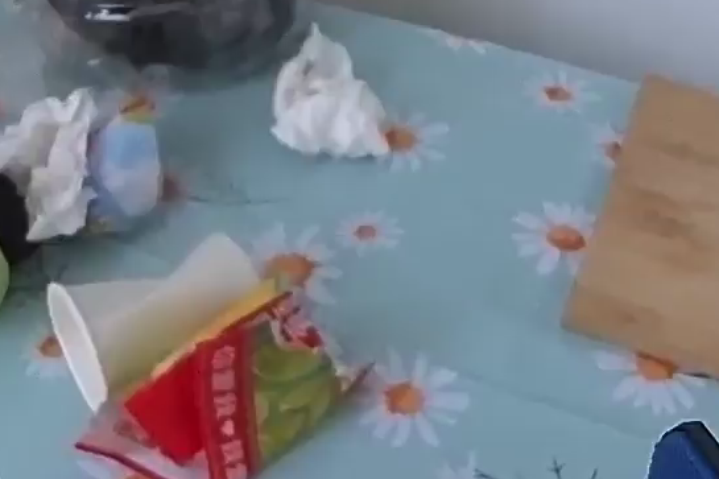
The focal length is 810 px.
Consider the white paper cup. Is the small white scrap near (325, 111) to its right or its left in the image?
right
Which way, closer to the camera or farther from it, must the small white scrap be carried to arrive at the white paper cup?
closer
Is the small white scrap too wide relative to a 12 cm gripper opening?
Nope
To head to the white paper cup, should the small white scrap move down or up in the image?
down
